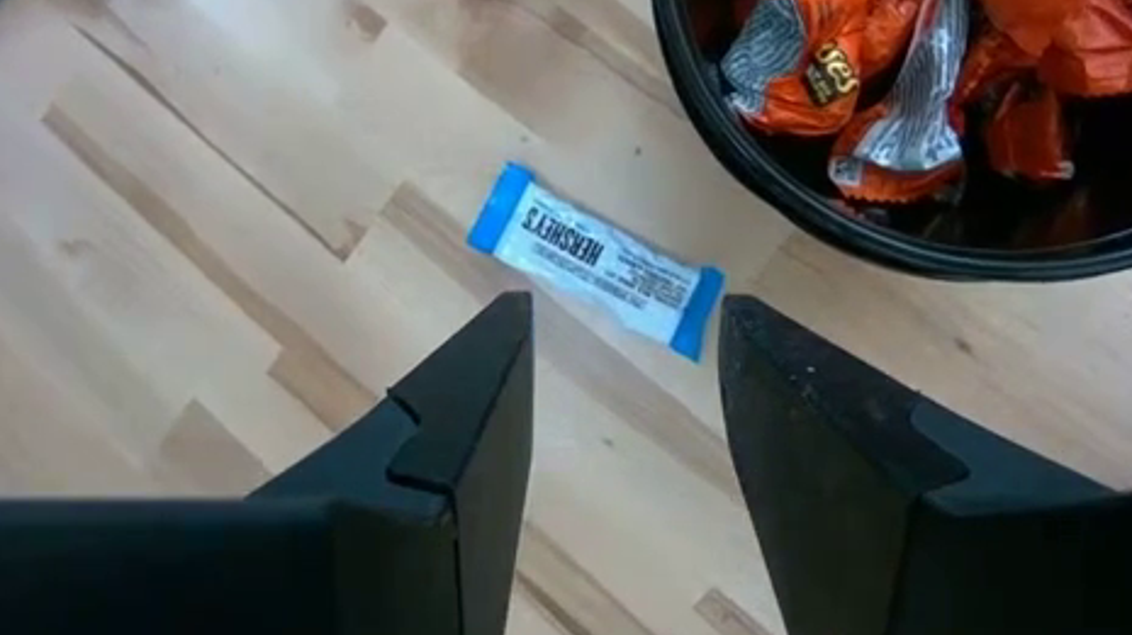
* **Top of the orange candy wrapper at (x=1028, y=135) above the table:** 52 mm.
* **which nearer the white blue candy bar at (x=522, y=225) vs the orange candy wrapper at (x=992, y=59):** The orange candy wrapper.
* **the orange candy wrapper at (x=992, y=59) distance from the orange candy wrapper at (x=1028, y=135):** 26 mm.
